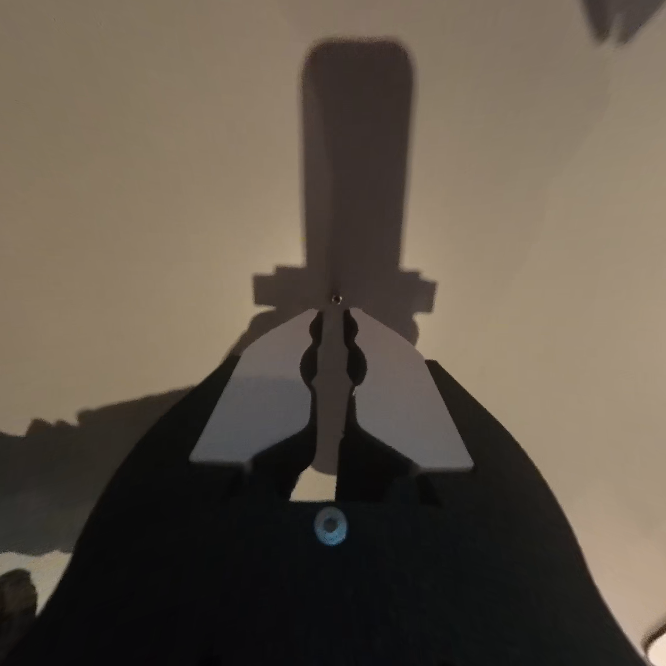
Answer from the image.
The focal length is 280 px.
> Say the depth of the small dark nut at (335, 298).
~5.8 in
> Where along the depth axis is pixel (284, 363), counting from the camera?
~3.6 in
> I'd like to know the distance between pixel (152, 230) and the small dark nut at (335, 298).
~3.9 in
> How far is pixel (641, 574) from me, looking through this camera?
~8.2 in
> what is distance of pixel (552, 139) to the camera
~4.9 in
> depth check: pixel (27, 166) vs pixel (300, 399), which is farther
Pixel (27, 166)
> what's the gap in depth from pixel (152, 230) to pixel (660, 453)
~1.3 in
